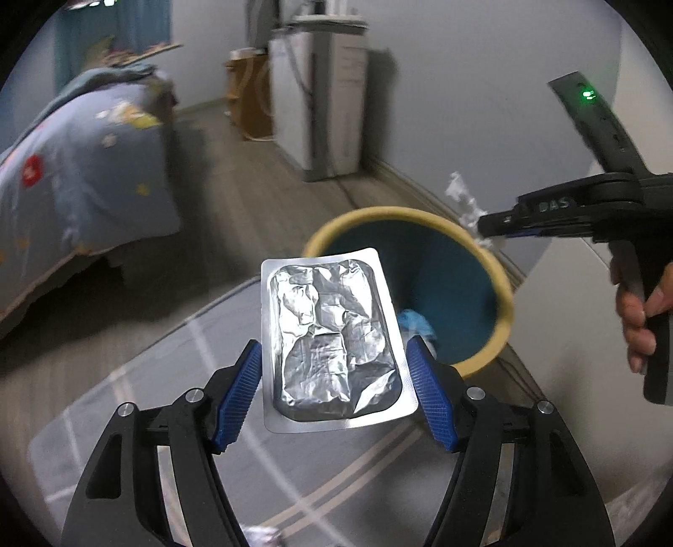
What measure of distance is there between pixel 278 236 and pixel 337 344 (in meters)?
0.644

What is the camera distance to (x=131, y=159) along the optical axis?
343mm

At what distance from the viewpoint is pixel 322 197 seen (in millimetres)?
858

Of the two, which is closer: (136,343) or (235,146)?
(136,343)

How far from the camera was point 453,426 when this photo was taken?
0.061 meters

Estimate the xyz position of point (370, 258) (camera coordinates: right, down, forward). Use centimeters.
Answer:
(2.0, -1.1, 15.0)

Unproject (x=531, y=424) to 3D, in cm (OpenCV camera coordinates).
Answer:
(6.3, 4.7, 5.6)

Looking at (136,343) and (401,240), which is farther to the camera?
(136,343)

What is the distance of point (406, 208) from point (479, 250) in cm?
12.3

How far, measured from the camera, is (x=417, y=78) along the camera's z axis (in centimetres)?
58.8

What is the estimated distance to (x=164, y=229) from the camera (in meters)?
0.476

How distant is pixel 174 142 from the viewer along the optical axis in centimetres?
135.1

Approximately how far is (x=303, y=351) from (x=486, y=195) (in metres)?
0.679

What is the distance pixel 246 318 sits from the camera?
0.272 meters

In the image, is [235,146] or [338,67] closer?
[338,67]

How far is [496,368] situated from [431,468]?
0.398 meters

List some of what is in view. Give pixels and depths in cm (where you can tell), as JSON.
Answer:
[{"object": "silver foil blister pack", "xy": [332, 341], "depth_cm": 11.4}, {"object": "tissue", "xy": [461, 198]}, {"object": "bin", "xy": [501, 278], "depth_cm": 28.7}, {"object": "grey-blue patterned quilt", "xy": [84, 168]}, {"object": "wooden box", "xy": [248, 97], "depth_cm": 106.4}, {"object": "white appliance", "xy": [324, 105], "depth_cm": 72.1}]

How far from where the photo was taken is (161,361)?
22.9 centimetres
